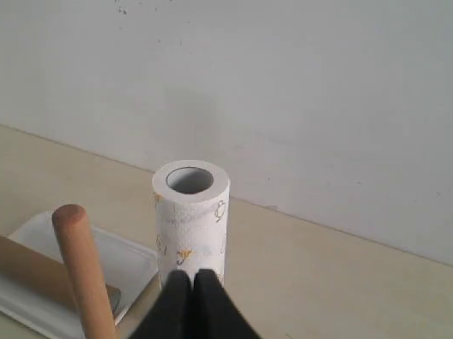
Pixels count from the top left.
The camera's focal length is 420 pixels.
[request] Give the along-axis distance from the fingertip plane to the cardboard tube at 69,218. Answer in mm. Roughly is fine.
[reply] 175 mm
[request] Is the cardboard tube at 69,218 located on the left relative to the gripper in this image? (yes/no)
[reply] Yes
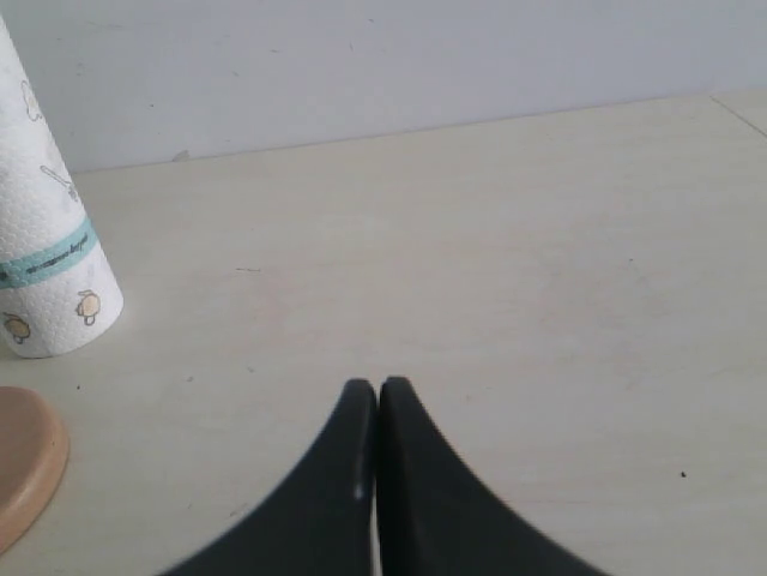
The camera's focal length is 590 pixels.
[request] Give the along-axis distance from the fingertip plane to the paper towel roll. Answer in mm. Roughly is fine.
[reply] 269 mm
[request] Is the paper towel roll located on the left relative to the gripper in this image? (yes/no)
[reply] Yes
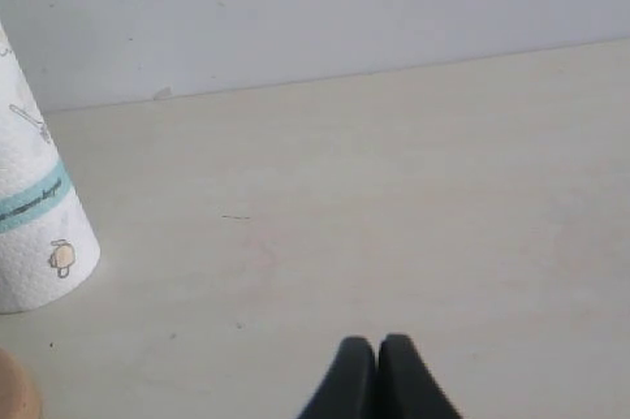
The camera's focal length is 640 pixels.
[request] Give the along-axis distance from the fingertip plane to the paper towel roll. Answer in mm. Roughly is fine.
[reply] 269 mm
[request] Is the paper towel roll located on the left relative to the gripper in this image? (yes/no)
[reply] Yes
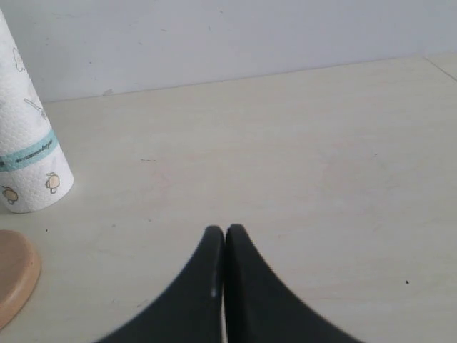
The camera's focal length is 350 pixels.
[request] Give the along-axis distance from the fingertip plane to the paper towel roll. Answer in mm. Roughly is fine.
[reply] 269 mm
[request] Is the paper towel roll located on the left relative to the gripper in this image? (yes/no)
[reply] Yes
